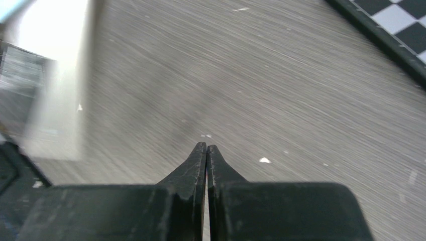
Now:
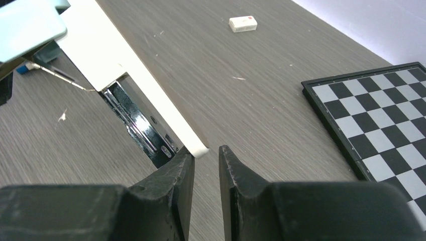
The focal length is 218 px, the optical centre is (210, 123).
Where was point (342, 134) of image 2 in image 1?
[384, 32]
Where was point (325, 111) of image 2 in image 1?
[355, 10]
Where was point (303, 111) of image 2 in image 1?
[327, 20]
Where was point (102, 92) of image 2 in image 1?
moved
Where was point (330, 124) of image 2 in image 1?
[364, 25]
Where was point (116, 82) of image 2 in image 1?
moved
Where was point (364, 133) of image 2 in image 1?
[416, 20]
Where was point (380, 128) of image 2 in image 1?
out of view
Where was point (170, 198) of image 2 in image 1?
on the gripper
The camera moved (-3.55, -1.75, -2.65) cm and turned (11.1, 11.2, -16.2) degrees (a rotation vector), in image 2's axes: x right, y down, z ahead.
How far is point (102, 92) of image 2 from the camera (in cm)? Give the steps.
In image 1: it moved, so can't triangulate
Estimated depth ≈ 11.4 cm
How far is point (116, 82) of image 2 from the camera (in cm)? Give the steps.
In image 1: it moved, so can't triangulate
Estimated depth ≈ 11.4 cm
